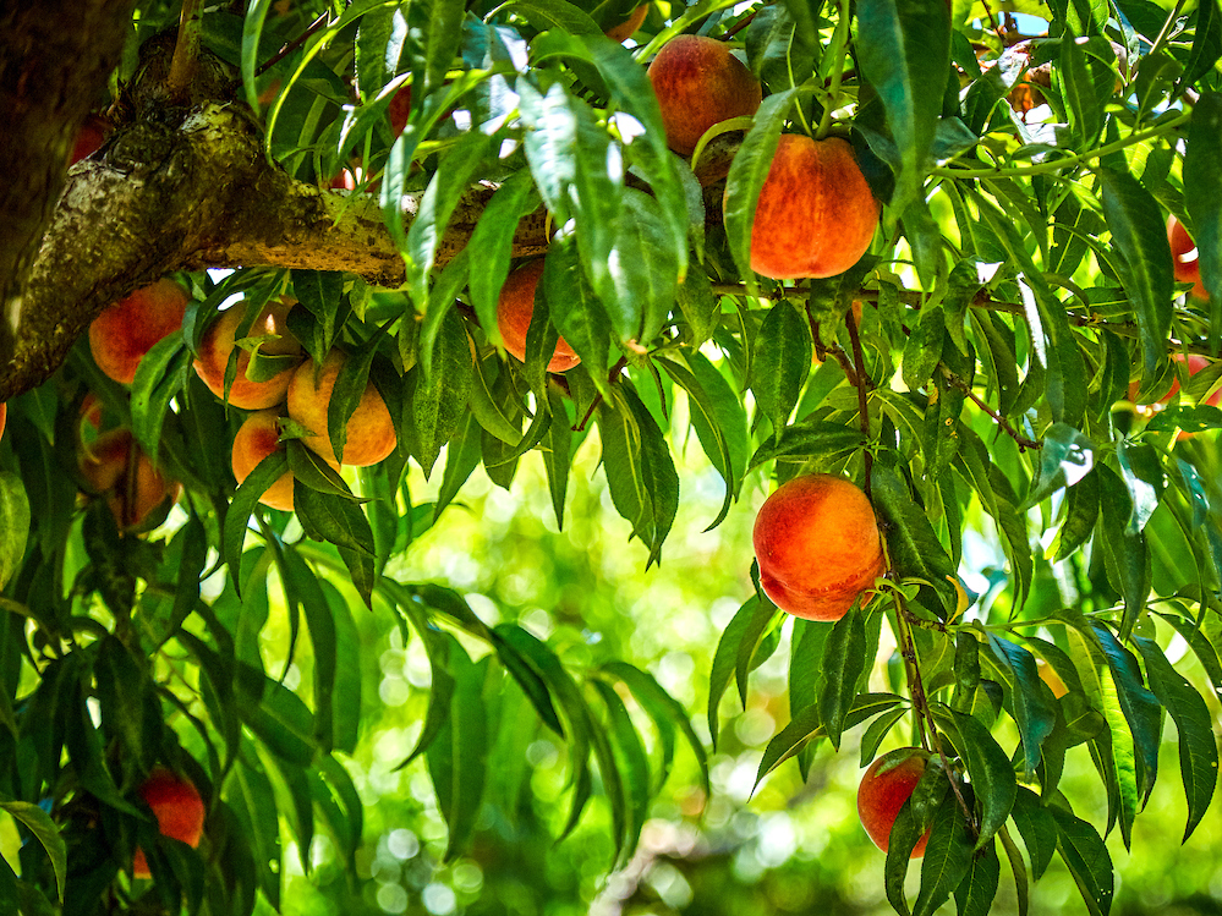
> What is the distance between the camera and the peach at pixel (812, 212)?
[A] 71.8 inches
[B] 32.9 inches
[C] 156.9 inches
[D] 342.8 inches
[B] 32.9 inches
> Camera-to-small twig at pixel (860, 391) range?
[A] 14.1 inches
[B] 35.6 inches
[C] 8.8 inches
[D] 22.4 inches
[B] 35.6 inches
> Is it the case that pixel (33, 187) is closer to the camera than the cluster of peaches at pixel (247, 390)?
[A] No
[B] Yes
[B] Yes
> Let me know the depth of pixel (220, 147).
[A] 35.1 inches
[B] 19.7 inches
[A] 35.1 inches
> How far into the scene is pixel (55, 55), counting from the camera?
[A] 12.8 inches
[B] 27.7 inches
[B] 27.7 inches
